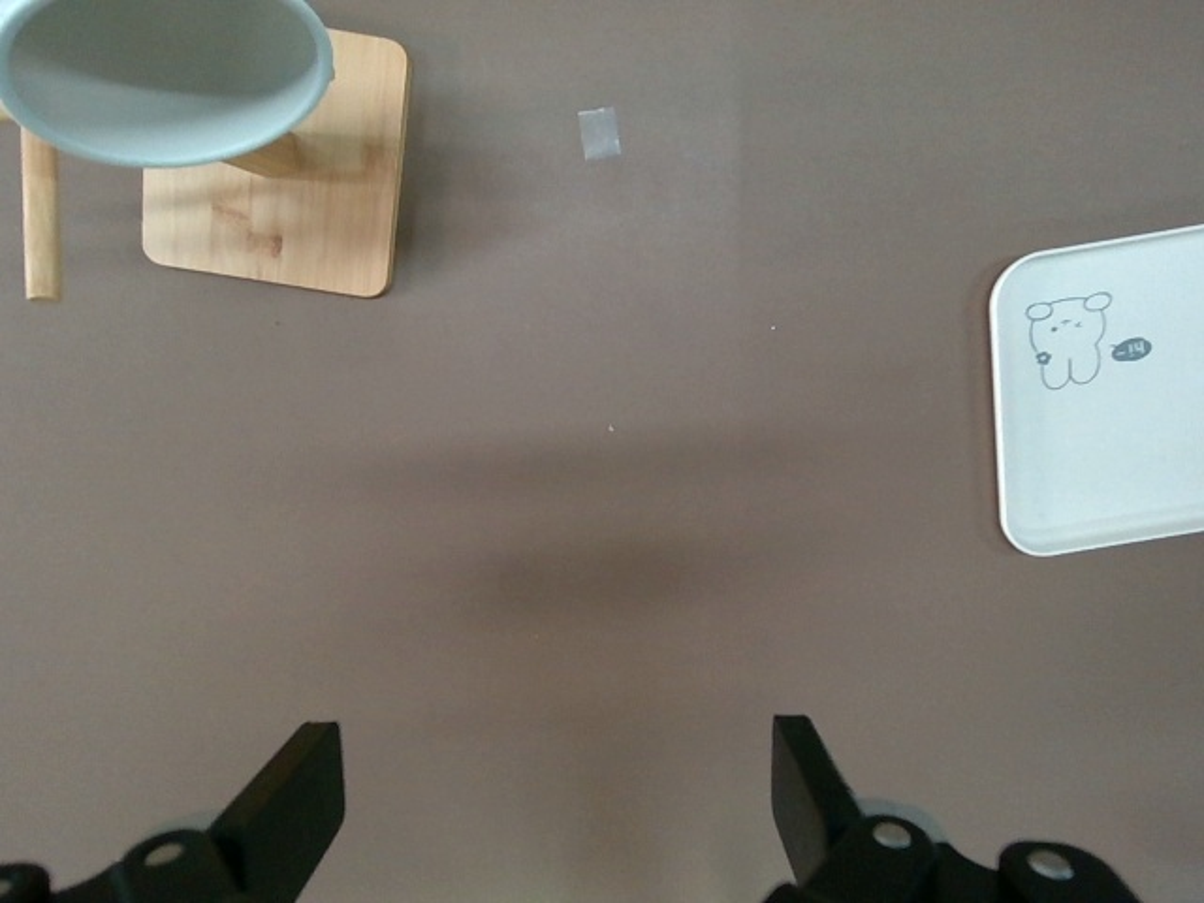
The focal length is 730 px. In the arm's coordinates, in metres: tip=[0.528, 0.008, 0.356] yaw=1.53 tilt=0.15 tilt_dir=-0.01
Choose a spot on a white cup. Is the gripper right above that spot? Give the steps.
White cup: at (126, 83)
Where the gripper would land: (590, 429)
Offset right in the image ≈ -0.150 m
Offset up in the image ≈ 0.169 m
Image right, in the arm's axes = (cos(yaw), sin(yaw)) = (cos(1.53), sin(1.53)) = (0.041, 0.999)
Image up, in the arm's axes = (-sin(yaw), cos(yaw)) = (-0.999, 0.041)
Move = offset right × image right + offset up × image up = -0.150 × (0.041, 0.999) + 0.169 × (-0.999, 0.041) = (-0.175, -0.143) m
New position = tip + move = (0.528, 0.008) + (-0.175, -0.143) = (0.353, -0.135) m
Length of the move = √((-0.175)² + (-0.143)²) = 0.226 m
Lined up (within 0.02 m)? 0.226 ≥ 0.02, so no
